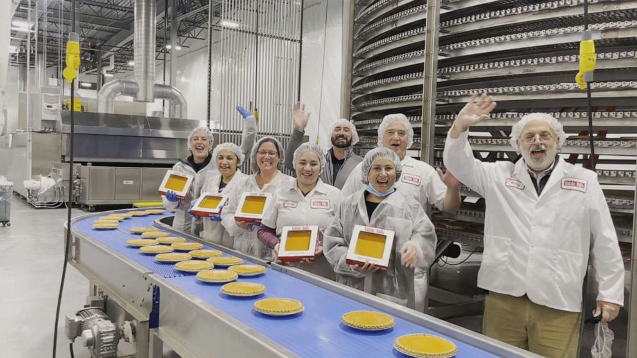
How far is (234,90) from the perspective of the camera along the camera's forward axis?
618 cm

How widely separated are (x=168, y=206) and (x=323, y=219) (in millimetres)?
1312

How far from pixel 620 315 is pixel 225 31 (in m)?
5.30

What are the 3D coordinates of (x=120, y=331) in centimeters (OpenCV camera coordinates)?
(-83, 64, 198)

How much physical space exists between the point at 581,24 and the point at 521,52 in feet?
1.17

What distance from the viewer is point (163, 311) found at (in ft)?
5.56

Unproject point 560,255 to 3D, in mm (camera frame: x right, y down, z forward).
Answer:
(930, 293, 1828)

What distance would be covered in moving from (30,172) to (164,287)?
8988 mm

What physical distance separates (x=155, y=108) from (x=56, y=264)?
14.7m

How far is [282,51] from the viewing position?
20.5 feet

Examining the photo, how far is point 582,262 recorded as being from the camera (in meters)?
1.82

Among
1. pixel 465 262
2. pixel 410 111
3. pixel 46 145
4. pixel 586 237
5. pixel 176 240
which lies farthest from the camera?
pixel 46 145

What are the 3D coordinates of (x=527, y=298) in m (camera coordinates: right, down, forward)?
(0.83, 0.48, 1.89)

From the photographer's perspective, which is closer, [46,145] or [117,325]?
[117,325]

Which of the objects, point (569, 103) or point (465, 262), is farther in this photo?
point (465, 262)

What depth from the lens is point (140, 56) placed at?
29.6ft

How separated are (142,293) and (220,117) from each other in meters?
4.25

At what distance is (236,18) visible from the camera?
20.1 ft

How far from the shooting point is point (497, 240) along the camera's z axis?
1.96 m

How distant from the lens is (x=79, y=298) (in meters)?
3.86

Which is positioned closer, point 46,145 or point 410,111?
point 410,111

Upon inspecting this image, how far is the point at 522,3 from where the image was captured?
2.90 metres

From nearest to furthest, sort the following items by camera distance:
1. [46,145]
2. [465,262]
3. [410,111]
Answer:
1. [410,111]
2. [465,262]
3. [46,145]
